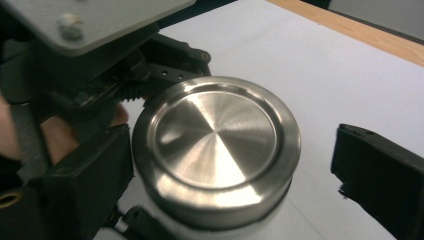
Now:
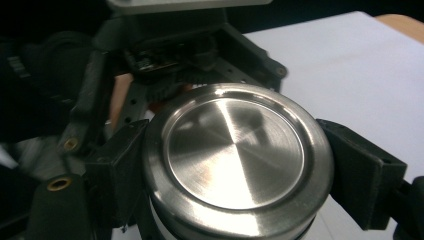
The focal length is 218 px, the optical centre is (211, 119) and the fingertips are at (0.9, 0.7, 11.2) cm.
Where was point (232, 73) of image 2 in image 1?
[167, 73]
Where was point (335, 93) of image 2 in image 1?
[253, 69]
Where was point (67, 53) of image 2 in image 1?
out of view
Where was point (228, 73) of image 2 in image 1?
[164, 75]
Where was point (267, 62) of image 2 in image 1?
[191, 52]
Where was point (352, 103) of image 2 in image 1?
[269, 76]
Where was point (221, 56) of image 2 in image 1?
[150, 61]
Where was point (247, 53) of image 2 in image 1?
[172, 50]
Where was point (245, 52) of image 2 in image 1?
[170, 50]
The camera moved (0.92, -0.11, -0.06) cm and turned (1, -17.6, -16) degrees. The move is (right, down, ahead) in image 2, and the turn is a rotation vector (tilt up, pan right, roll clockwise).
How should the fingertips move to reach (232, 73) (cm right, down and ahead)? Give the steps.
In image 1: (167, 73)
Lens distortion: small
Corrected for the turn = (167, 73) rotated by (-1, 17.6, 16) degrees = (248, 76)
Disparity in x = 248 - 232 = 16 px
Pixels from centre = 248 - 211 = 37 px
Depth = (focal length * move right - pixels from centre * move ahead) / disparity = (218 * 0.92 - 37 * (-0.06)) / 16 = (200.56 - (-2.22)) / 16 = 202.78 / 16 = 12.7 cm
Right of the camera = (x - centre x) * depth / focal length = (232 - 211) * 12.7 / 218 = 1.2 cm
Down from the camera = (y - centre y) * depth / focal length = (73 - 119) * 12.7 / 218 = -2.7 cm
From the fingertips = (right, down, depth) - fingertips = (1.2, -2.7, 12.7) - (0.9, 0.7, 11.2) = (0.3, -3.4, 1.5) cm
Between the fingers? no
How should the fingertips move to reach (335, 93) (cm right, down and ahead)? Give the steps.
In image 1: (253, 69)
Lens distortion: small
Corrected for the turn = (253, 69) rotated by (-1, 17.6, 16) degrees = (342, 92)
Disparity in x = 342 - 335 = 7 px, too small to triangulate
Depth by eye: about 31.1 cm
Right of the camera = (x - centre x) * depth / focal length = (335 - 211) * 31.1 / 218 = 17.7 cm
Down from the camera = (y - centre y) * depth / focal length = (93 - 119) * 31.1 / 218 = -3.7 cm
From the fingertips = (right, down, depth) - fingertips = (17.7, -3.7, 31.1) - (0.9, 0.7, 11.2) = (16.8, -4.4, 19.9) cm
Between the fingers? no
